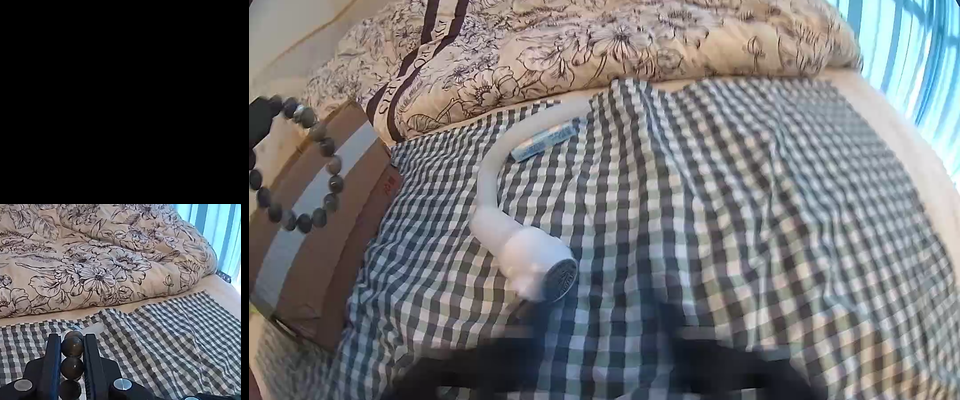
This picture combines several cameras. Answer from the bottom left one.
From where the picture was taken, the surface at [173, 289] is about 0.606 m away.
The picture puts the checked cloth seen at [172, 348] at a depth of 0.452 m.
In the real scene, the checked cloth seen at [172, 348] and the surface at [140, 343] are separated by 0.080 m, point to point.
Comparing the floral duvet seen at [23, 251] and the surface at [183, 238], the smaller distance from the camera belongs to the floral duvet seen at [23, 251].
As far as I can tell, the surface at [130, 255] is 0.609 m from the camera.
